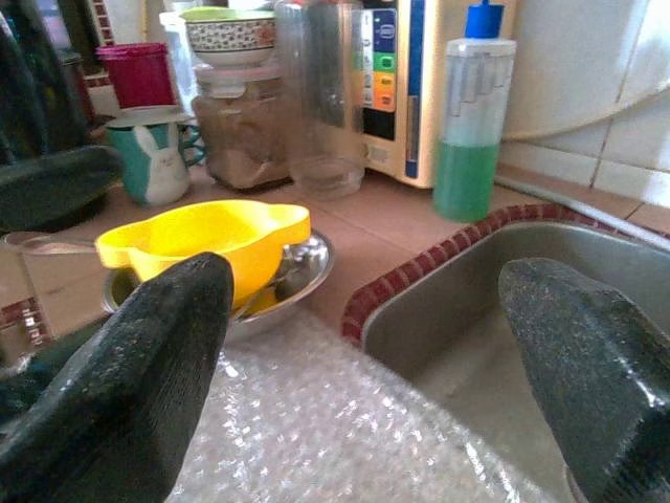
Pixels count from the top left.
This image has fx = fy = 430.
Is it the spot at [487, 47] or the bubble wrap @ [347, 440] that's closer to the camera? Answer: bubble wrap @ [347, 440]
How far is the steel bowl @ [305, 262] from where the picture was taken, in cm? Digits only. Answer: 30.1
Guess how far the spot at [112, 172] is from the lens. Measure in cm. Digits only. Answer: 18.9
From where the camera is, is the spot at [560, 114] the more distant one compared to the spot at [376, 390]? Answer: yep
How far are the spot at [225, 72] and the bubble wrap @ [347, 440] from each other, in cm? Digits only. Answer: 39.9
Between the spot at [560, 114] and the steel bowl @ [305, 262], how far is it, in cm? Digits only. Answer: 37.5
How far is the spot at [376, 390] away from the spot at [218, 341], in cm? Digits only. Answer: 15.7
